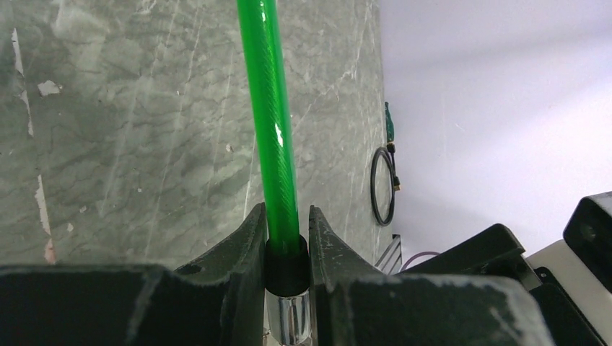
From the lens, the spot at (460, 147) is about 63.5 cm away.
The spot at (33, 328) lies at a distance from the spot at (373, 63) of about 60.5 cm.
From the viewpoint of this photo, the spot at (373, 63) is 57.3 cm away.
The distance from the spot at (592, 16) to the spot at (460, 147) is 29.3 cm.
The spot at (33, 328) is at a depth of 3.1 cm.
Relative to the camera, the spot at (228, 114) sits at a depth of 22.8 cm.
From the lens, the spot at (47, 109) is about 13.0 cm away.
